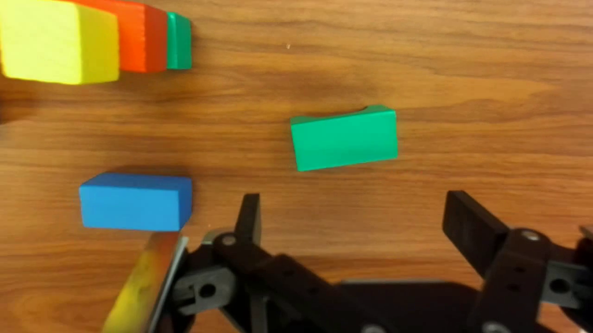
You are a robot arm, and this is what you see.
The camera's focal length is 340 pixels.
The worktop at (487, 153) has a depth from the camera of 24.1 cm.
The scene depth at the green arch block at (346, 142) is 19.9 cm.
From the viewpoint of this photo, point (436, 20) is 21.5 cm away.
